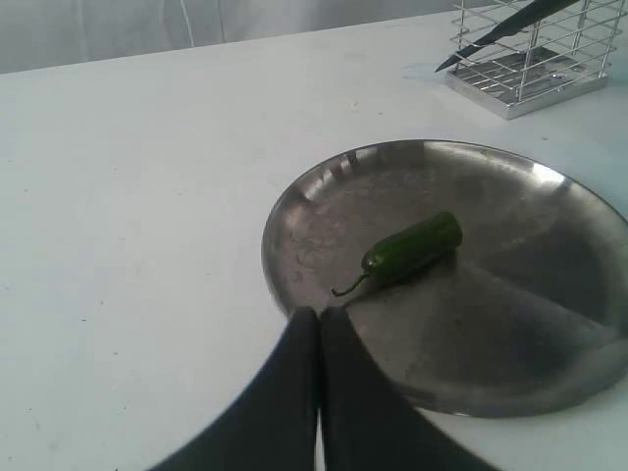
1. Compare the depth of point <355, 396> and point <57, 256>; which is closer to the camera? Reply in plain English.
Of point <355, 396> and point <57, 256>, nearest the camera position is point <355, 396>.
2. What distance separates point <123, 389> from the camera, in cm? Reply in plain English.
The z-distance from the camera to point <123, 389> is 25.9 centimetres.
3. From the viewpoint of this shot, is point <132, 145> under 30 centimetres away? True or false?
false
